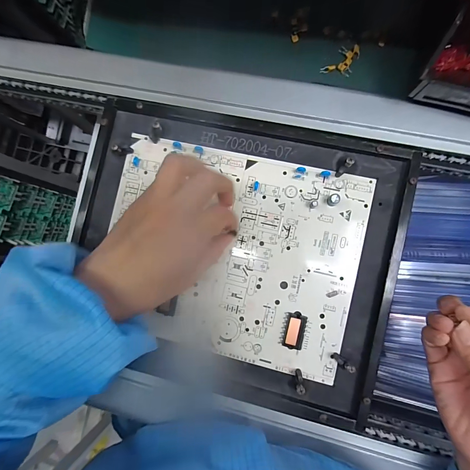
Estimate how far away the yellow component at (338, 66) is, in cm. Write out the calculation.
Edge pixels: (355, 44), (327, 73)
Physical size ≈ 4.2 cm
Apparent size = √((355 − 327)² + (73 − 44)²) = 40 px
Focal length ≈ 280 px
Distance = focal length × physical size ÷ apparent size = 280 × 4.2 ÷ 40 = 29.4 cm
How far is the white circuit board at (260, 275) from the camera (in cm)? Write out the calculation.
Edge pixels: (110, 224), (357, 278)
Physical size ≈ 26.4 cm
Apparent size = √((357 − 110)² + (278 − 224)²) = 253 px
Distance = focal length × physical size ÷ apparent size = 280 × 26.4 ÷ 253 = 29.2 cm
